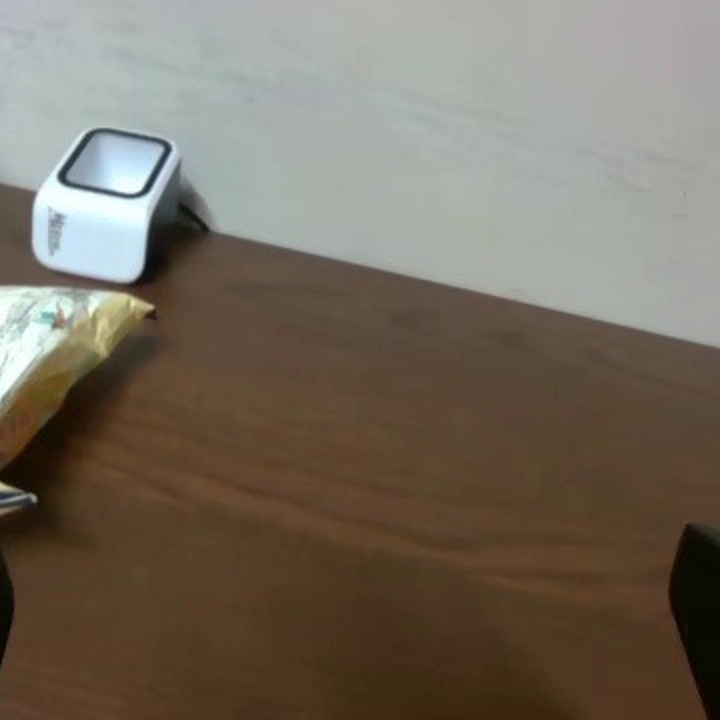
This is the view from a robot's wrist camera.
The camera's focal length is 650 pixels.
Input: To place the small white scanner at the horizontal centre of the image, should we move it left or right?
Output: right
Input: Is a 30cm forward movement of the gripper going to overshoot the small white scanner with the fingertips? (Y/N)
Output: N
